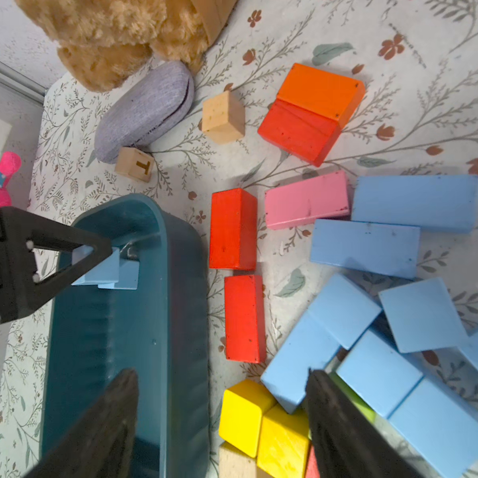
If the tan cube @ (221, 108) is tapped gently on its right side as the camera sees it, so it shifts a bit, are the slim blue bar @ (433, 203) and the tan cube @ (221, 108) closer together or further apart afterwards? Format: JSON
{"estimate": "further apart"}
Which way, rightward or leftward in the camera's view, must the slim blue bar be slid to knock into the tan cube @ (221, 108)? Format: JSON
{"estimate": "leftward"}
